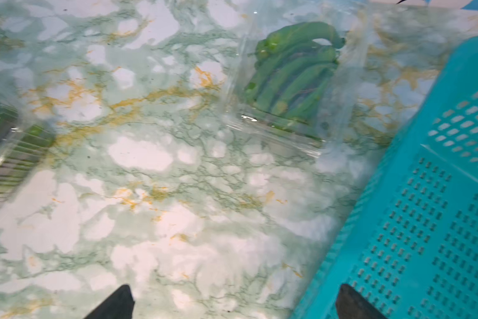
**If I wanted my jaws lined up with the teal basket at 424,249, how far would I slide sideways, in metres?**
Right by 0.231 m.

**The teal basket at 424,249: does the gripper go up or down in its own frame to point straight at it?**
Down.

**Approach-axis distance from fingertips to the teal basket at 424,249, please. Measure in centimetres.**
About 12.5 cm.

